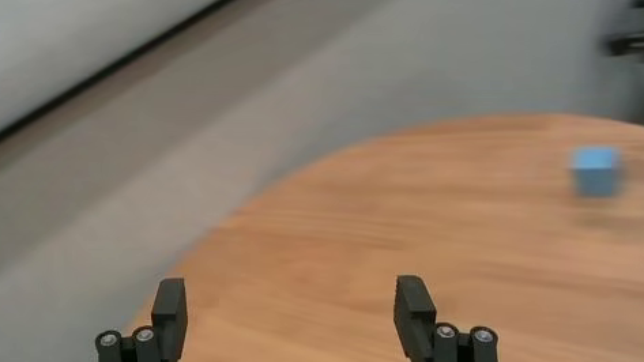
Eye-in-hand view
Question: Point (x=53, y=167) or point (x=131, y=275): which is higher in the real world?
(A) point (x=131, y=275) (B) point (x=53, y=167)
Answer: (B) point (x=53, y=167)

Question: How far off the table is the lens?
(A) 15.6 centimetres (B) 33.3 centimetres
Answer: (B) 33.3 centimetres

